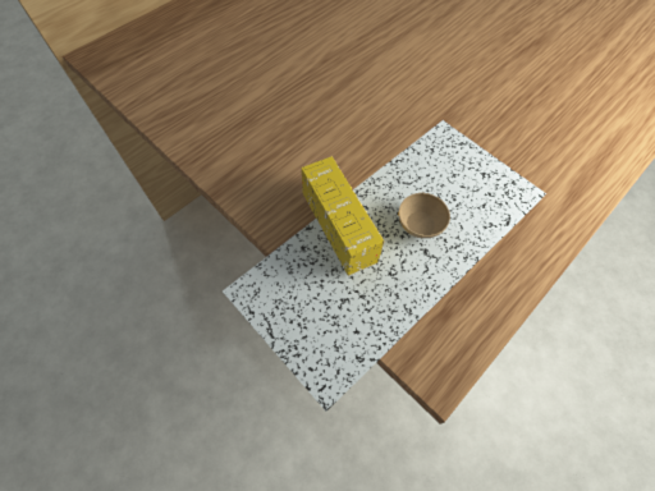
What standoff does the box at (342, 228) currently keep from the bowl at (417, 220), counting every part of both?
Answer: 6.0 cm
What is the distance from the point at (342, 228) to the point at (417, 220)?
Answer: 16.6 cm
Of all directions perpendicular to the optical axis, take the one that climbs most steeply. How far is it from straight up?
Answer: 62 degrees
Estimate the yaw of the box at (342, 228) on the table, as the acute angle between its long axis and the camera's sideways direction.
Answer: 64 degrees
